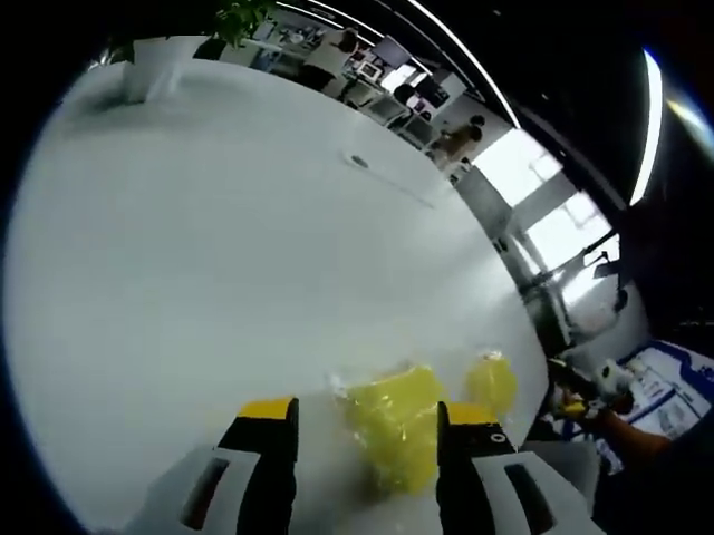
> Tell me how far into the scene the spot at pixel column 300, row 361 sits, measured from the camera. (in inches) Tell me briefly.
Depth: 6.1 in.
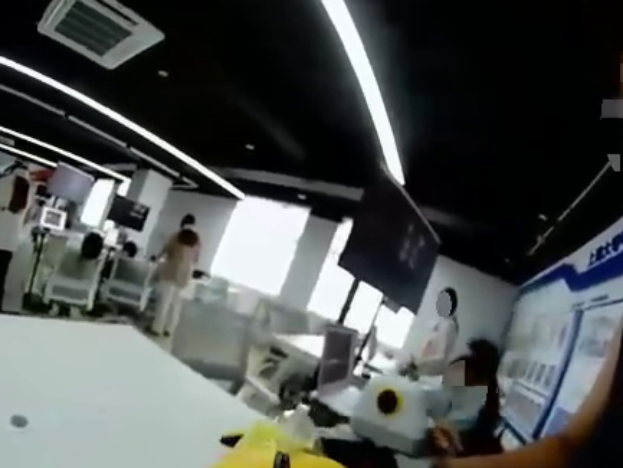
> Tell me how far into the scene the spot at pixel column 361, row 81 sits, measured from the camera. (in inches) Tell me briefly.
Depth: 67.3 in.
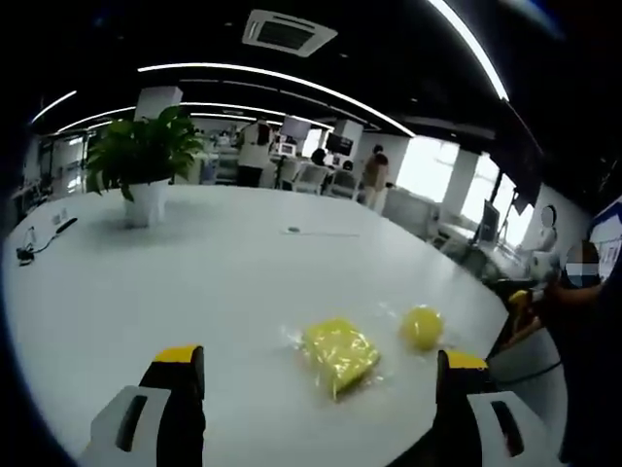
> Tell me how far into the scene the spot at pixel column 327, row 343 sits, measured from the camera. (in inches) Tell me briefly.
Depth: 9.1 in.
